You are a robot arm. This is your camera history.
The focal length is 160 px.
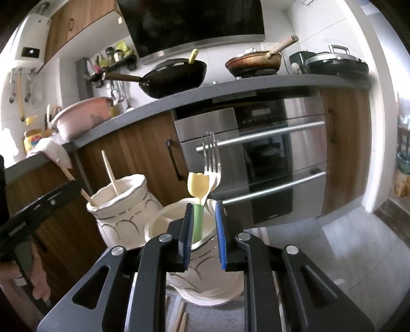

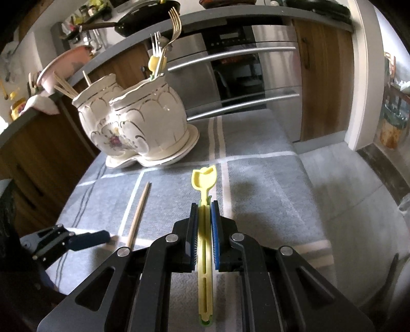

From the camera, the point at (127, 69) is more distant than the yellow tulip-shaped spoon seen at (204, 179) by 0.308 meters.
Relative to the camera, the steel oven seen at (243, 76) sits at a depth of 0.525 meters.
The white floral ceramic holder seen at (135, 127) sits 0.161 meters from the camera.
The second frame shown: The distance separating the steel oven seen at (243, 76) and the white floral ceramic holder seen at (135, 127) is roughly 0.529 meters.
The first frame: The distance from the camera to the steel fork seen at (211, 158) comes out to 0.171 meters.
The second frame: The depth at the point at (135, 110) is 0.153 meters.
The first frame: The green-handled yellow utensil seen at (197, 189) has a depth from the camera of 0.155 meters.
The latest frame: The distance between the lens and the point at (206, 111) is 0.614 meters.
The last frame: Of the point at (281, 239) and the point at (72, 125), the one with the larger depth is the point at (72, 125).
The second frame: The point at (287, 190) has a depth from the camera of 0.141 meters.
